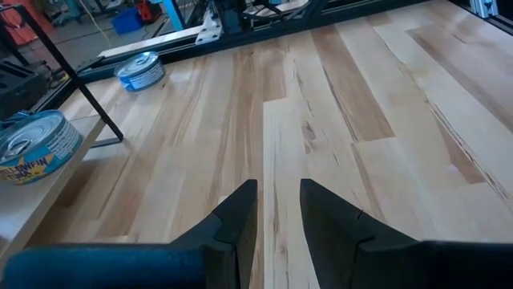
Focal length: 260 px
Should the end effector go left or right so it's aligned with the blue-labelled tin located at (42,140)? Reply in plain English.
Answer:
Horizontally, the blue-labelled tin located at (42,140) is offset from the gripper to the left.
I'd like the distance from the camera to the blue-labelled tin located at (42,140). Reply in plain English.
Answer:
The range from the camera to the blue-labelled tin located at (42,140) is 25.8 cm.
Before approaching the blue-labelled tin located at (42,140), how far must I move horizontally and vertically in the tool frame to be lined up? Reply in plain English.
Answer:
The sideways and vertical offset from the gripper's axis to the blue-labelled tin located at (42,140) is 22.7 cm to the left and 2.7 cm down.
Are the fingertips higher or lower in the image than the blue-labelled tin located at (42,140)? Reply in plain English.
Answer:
In the image, the fingertips appear lower than the blue-labelled tin located at (42,140).
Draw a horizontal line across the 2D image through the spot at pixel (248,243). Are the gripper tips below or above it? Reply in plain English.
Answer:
The gripper tips appear above the spot at pixel (248,243) in the 2D image.
